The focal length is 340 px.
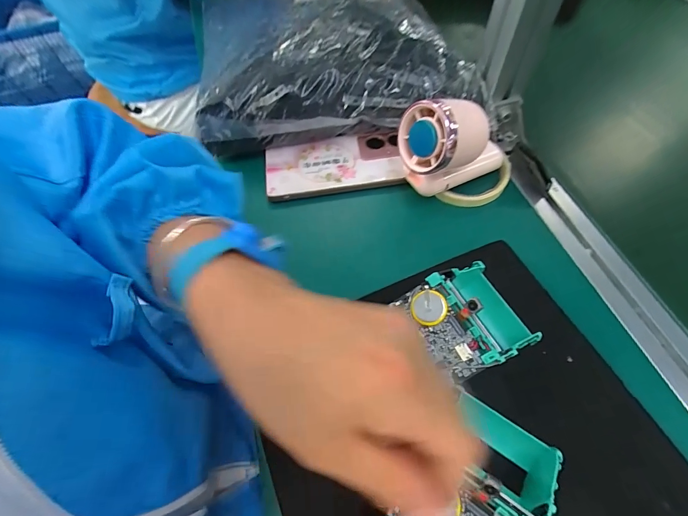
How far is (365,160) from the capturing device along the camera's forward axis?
367 mm

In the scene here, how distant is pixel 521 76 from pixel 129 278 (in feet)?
1.302

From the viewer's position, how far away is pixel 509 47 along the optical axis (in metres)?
0.320

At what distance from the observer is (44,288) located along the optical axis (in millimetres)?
172

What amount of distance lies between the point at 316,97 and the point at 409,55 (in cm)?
10.7

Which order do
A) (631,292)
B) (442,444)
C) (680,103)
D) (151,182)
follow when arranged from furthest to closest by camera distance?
(680,103) > (631,292) > (151,182) > (442,444)

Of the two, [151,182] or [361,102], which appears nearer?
[151,182]

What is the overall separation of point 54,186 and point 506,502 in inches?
11.91

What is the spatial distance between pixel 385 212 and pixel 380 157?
6.2 centimetres

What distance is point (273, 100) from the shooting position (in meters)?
0.340

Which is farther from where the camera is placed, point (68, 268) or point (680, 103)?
point (680, 103)

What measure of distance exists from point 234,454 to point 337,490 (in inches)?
4.80

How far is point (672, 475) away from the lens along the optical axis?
214mm

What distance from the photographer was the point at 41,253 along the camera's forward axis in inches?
6.67

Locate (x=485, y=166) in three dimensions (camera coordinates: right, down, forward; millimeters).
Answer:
(143, -92, 348)

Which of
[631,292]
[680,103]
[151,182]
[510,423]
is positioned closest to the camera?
[151,182]

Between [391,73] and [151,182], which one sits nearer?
[151,182]

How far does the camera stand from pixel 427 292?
0.783 ft

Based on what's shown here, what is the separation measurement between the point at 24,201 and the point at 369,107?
0.285 m

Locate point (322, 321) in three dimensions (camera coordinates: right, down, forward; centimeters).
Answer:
(-0.9, 2.6, 14.2)

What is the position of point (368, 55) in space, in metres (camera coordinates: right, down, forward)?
(0.024, -0.203, 0.346)

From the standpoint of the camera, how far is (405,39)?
0.358m

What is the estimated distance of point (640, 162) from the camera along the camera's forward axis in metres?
0.642
